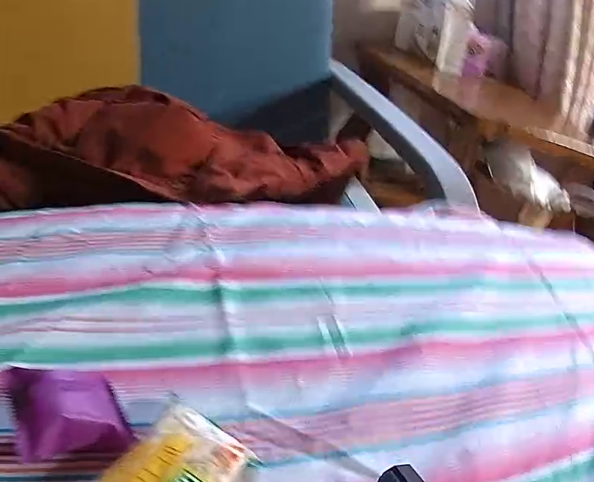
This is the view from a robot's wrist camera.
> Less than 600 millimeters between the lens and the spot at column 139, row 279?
yep
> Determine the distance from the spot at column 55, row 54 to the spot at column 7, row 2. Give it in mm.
151
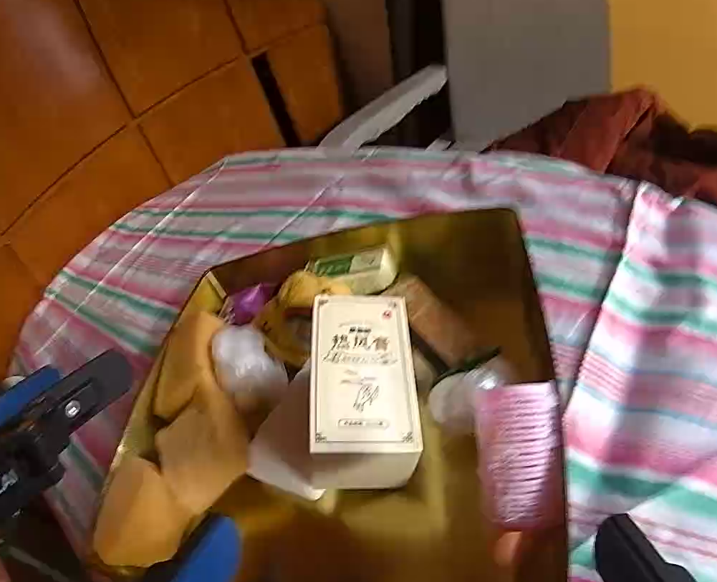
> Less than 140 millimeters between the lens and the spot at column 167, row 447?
nope
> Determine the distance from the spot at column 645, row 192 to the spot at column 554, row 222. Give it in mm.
115
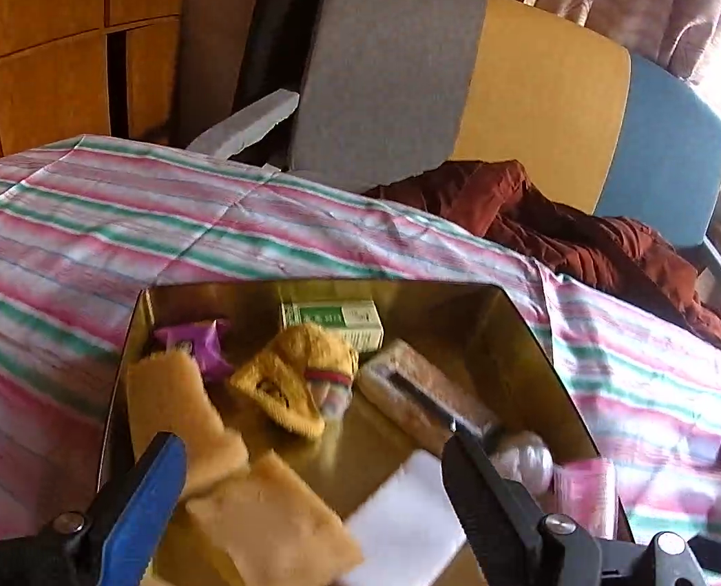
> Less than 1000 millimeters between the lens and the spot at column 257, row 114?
yep
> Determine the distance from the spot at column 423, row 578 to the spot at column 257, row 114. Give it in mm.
807
